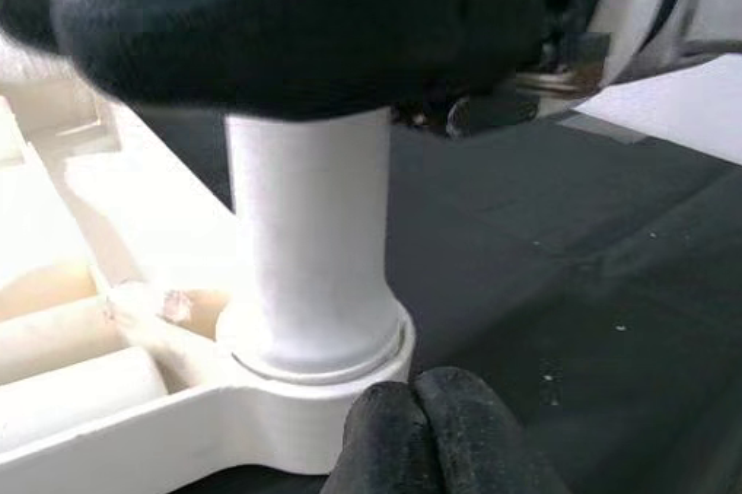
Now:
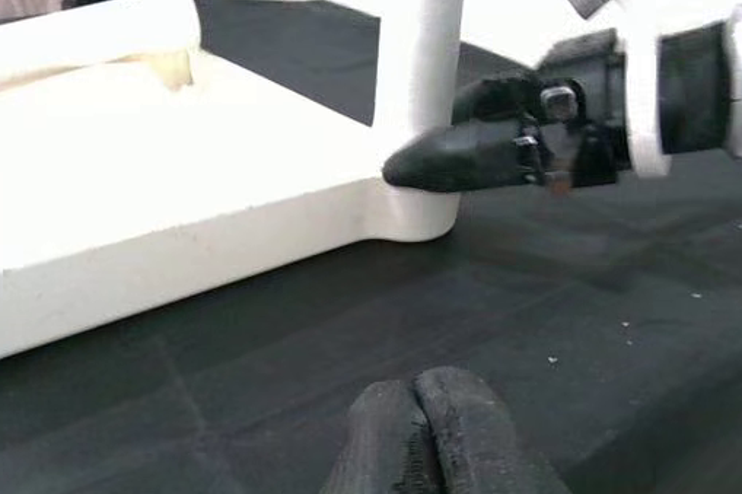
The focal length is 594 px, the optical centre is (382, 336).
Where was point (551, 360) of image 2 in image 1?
hidden
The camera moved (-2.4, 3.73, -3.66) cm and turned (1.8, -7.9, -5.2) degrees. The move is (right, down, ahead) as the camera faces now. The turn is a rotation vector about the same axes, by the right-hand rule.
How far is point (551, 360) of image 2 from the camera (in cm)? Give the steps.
Same point in image 1: hidden, so can't triangulate
Depth by eye ~ 23.0 cm
